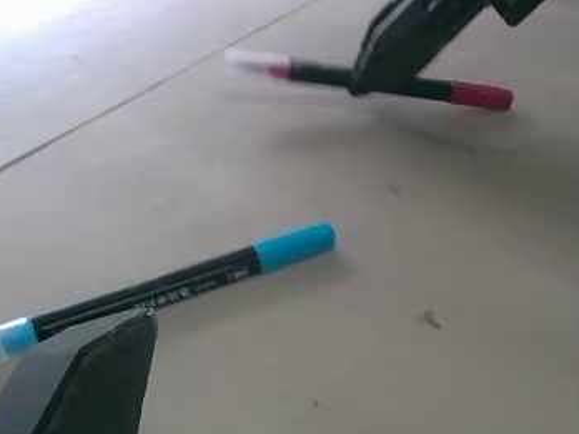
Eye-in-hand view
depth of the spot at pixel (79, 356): 0.078 meters.
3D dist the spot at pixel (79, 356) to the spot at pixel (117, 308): 0.151 meters.
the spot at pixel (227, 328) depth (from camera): 0.217 meters.
